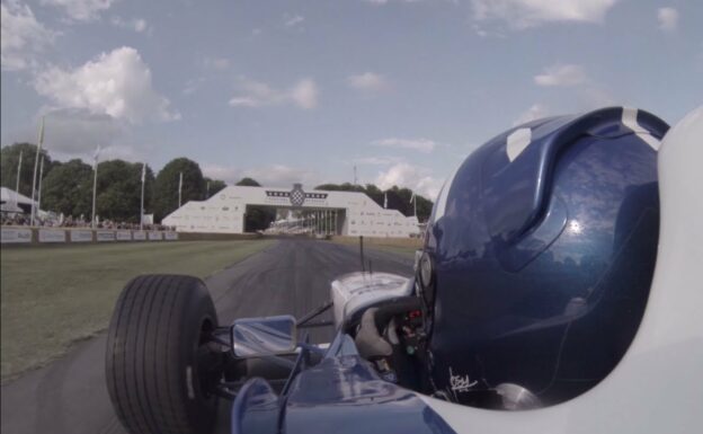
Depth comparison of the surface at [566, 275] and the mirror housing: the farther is the mirror housing.
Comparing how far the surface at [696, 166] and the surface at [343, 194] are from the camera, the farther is the surface at [343, 194].
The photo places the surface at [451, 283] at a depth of 156 cm.
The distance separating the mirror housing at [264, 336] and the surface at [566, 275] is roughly 82 cm.
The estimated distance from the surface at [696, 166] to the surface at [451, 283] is 57 cm.
